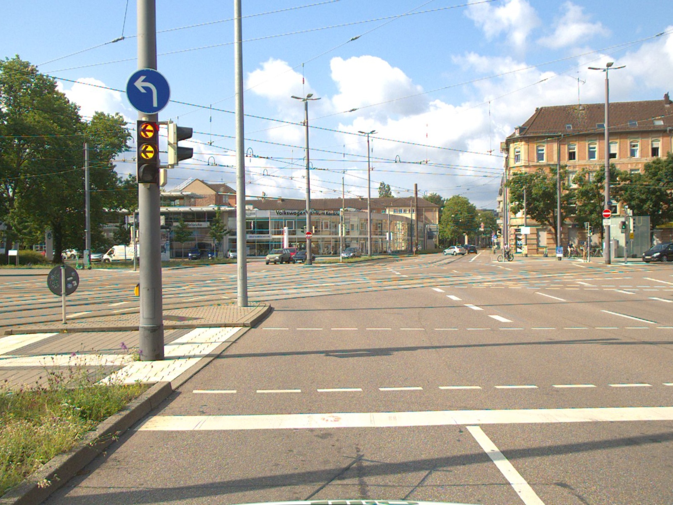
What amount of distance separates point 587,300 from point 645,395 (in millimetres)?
14162

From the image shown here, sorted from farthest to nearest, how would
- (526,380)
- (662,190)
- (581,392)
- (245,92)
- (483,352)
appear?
(662,190)
(245,92)
(483,352)
(526,380)
(581,392)

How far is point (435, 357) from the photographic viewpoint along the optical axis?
9.89 m

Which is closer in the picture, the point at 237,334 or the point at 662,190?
the point at 237,334

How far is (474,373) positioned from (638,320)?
8.73m

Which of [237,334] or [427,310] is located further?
[427,310]

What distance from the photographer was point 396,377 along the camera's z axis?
8410 mm

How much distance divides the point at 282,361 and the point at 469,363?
2587 millimetres

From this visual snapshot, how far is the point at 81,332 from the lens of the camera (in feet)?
42.3

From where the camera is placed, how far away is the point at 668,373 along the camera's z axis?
28.9ft

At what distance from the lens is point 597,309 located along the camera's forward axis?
18.2m

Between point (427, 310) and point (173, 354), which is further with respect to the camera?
point (427, 310)

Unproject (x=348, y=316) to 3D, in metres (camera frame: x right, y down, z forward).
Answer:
(0.28, 1.44, 16.11)

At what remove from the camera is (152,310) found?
1744cm

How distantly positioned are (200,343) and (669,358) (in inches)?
283

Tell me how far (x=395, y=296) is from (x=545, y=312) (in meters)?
5.56

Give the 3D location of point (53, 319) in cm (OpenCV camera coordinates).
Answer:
(-647, 146, 1546)

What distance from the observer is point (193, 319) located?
1396 centimetres

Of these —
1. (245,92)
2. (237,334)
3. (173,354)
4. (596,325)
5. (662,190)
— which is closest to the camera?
(173,354)

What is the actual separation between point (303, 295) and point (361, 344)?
10793 millimetres

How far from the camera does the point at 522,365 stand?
9.33 m

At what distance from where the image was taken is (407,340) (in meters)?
11.8

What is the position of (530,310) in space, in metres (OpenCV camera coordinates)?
(5.11, 1.45, 18.01)
